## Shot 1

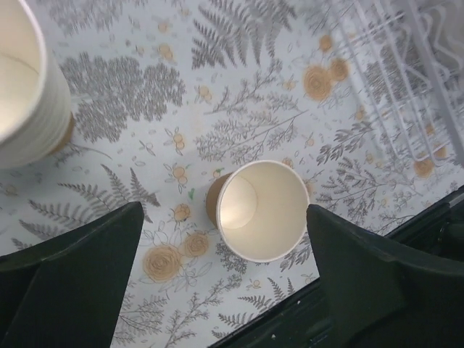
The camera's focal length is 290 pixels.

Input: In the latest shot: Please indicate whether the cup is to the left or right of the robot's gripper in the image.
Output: left
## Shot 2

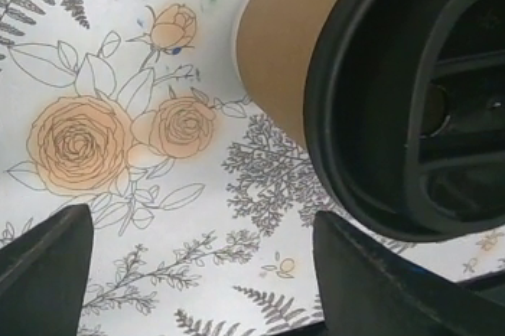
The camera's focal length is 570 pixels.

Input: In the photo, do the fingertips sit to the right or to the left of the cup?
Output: left
